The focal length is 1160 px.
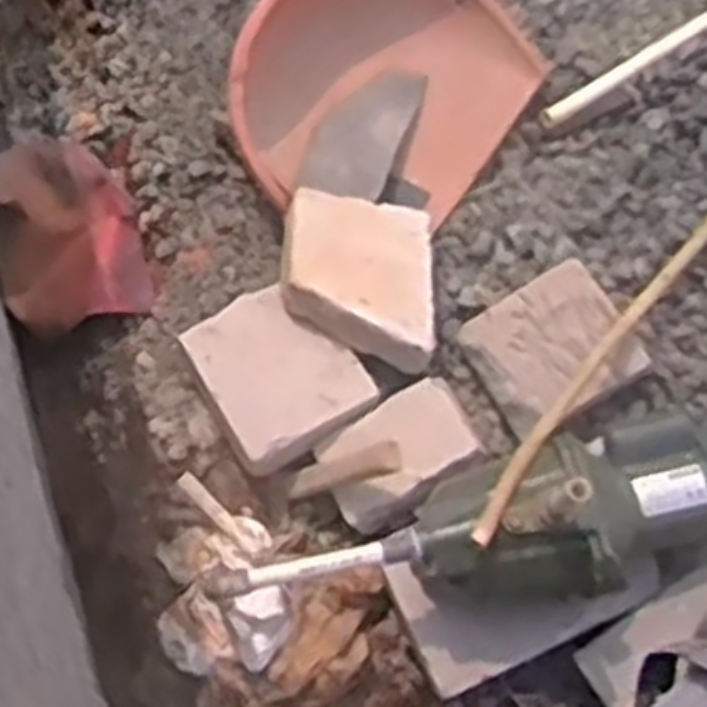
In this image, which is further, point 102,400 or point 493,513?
point 102,400

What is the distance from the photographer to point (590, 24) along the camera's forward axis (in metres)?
1.637

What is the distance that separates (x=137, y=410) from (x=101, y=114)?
499mm

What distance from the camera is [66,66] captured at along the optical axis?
1.805m

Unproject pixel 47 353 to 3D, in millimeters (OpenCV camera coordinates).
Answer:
(-438, 1, 1647)

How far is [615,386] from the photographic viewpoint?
4.691 feet

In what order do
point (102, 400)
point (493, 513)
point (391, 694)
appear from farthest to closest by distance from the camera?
point (102, 400) > point (391, 694) > point (493, 513)

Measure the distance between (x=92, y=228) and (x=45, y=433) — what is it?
0.293 metres

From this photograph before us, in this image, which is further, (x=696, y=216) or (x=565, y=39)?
(x=565, y=39)

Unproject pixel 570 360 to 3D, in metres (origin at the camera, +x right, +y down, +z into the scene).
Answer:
(0.264, 0.006, 1.455)

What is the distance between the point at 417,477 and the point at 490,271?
0.310m

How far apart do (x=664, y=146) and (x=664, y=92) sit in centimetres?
7.4

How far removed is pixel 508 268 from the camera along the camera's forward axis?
5.099 feet

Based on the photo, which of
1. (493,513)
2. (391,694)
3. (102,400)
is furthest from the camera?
(102,400)

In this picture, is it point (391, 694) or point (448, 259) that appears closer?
point (391, 694)

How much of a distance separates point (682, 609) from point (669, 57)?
697 mm

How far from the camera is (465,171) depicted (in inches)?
63.30

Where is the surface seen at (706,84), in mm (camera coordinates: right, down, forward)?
(459, -352, 1533)

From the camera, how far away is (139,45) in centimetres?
174.5

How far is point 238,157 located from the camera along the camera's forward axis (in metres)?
1.676

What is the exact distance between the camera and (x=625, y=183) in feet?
5.060

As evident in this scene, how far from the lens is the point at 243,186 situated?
1649 millimetres

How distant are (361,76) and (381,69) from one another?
1.18 inches
